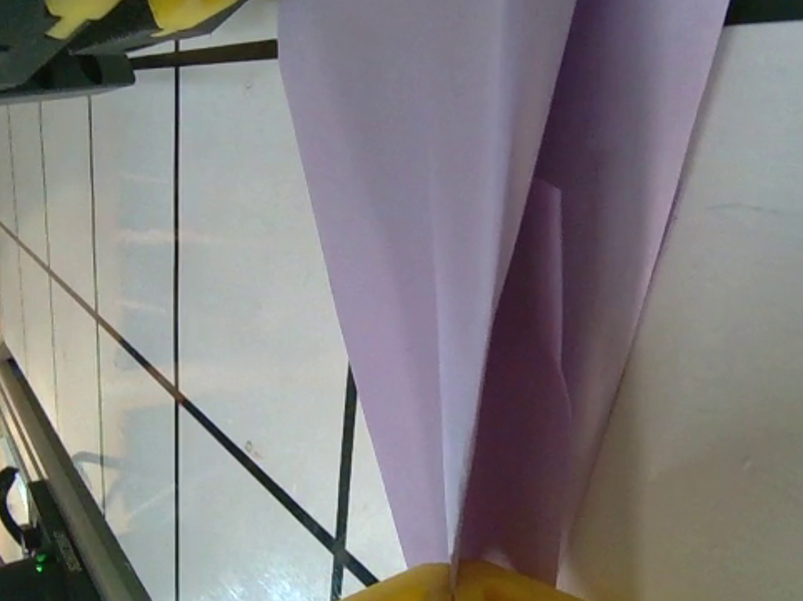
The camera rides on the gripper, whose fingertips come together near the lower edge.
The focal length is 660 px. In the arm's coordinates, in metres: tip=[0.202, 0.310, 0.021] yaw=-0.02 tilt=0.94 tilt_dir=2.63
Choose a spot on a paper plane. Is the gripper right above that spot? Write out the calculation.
Paper plane: pixel (438, 198)
Spot straight below the gripper: (508, 576)
Error right in the image ≈ -0.009 m
Error up in the image ≈ 0.058 m
Image right, in the arm's axes = (cos(yaw), sin(yaw)) = (cos(-0.02), sin(-0.02)) = (1.000, -0.020)
Image up, in the arm's axes = (-sin(yaw), cos(yaw)) = (0.020, 1.000)
Move = error right * image right + error up * image up = -0.009 * (1.000, -0.020) + 0.058 * (0.020, 1.000) = (-0.008, 0.058) m
New position = tip + move = (0.202, 0.310) + (-0.008, 0.058) = (0.194, 0.368) m
Distance to move = sqrt((-0.008)^2 + 0.058^2) = 0.059 m
Lined up (within 0.02 m)? 0.059 >= 0.02, so no
